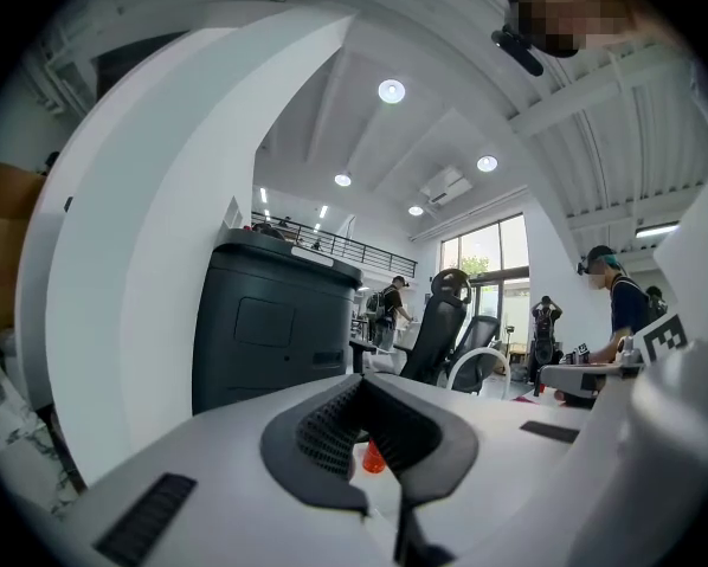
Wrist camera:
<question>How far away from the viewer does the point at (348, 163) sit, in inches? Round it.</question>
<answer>approximately 191 in</answer>
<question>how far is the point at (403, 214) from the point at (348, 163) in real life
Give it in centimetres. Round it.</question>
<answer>approximately 269 cm</answer>
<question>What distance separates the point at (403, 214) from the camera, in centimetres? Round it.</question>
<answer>approximately 634 cm</answer>
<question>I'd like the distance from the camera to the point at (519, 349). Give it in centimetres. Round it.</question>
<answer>approximately 291 cm</answer>
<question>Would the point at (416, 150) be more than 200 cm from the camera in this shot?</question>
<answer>yes</answer>
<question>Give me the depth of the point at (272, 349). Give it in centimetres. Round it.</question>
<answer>approximately 46 cm</answer>
